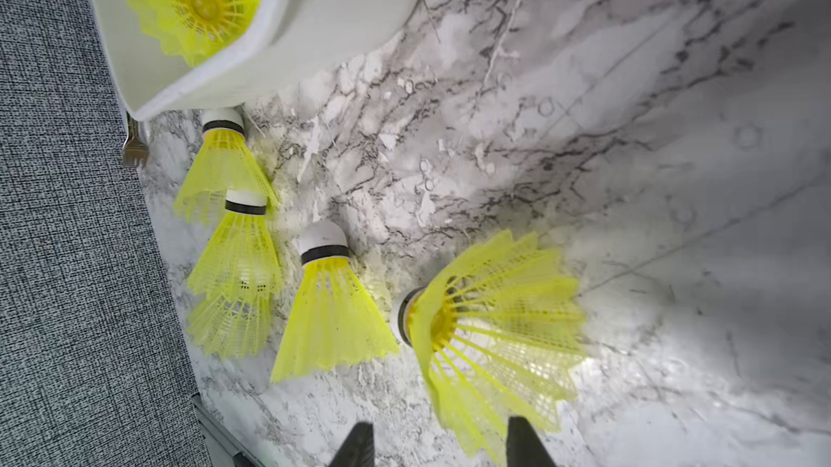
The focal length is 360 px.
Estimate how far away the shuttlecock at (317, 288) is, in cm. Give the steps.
Real span ≈ 7.1 cm
Opposite edges: (305, 231), (335, 365)
Apparent span = √((335 − 305)² + (365 − 231)²) = 137 px
Distance from the camera = focal length × real span ÷ apparent span = 360 × 7.1 ÷ 137 = 18.7 cm
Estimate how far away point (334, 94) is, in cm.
19.2
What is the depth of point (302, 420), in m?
0.322
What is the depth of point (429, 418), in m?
0.198
